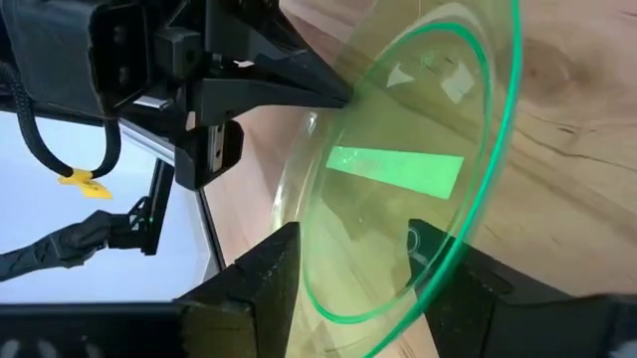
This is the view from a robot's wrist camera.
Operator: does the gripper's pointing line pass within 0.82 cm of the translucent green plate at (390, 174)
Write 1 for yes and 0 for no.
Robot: 0
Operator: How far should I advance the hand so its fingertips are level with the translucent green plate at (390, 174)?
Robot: About 1.7 in
